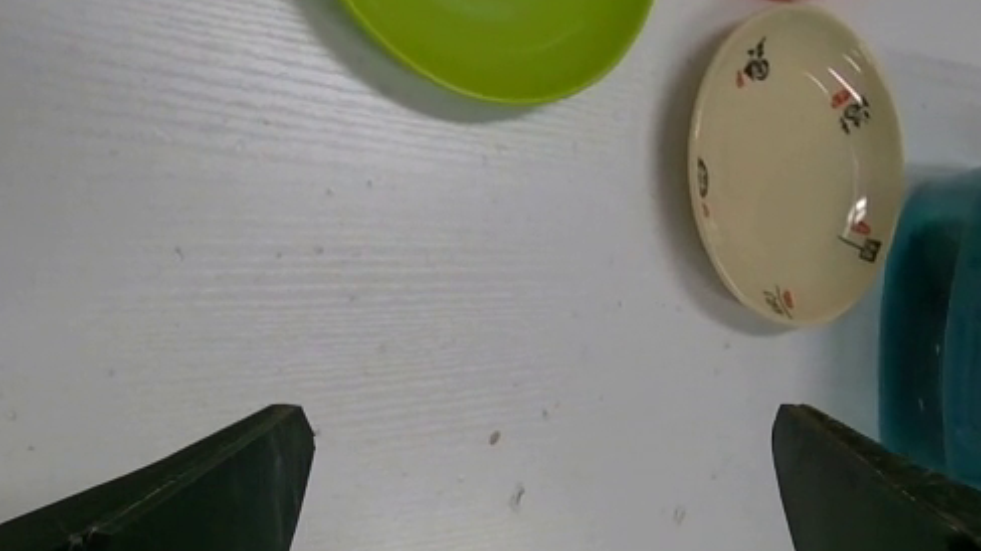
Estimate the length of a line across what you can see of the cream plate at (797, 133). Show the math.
True size ≈ 15.0 cm
Edges: (795, 5), (795, 324)
Size in the image = 324 − 5 = 319 px
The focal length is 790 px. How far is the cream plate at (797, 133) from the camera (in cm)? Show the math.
Distance = focal length × true size ÷ size in the image = 790 × 15.0 ÷ 319 = 37.1 cm
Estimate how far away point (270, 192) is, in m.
0.25
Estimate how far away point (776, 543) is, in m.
0.41
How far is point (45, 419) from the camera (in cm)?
22.4
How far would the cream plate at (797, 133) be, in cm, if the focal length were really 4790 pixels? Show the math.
Distance = focal length × true size ÷ size in the image = 4790 × 15.0 ÷ 319 = 225.2 cm
